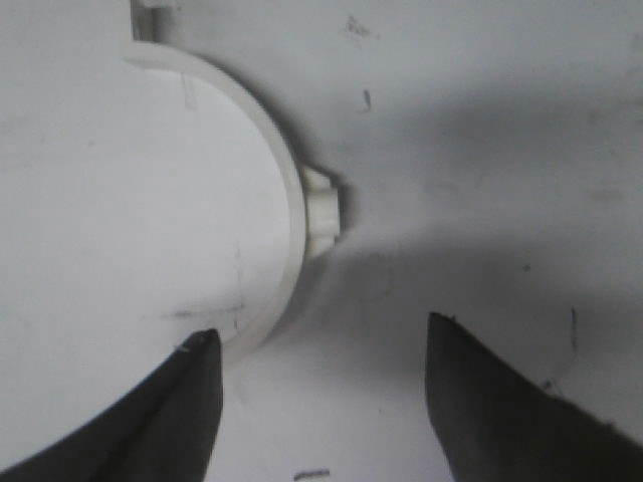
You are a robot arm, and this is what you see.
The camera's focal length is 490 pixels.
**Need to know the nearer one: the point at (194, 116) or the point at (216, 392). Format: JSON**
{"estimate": "point at (216, 392)"}

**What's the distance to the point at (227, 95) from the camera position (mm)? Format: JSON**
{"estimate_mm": 182}

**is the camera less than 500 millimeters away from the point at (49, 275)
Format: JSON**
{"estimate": true}

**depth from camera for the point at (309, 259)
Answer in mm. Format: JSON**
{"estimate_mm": 197}

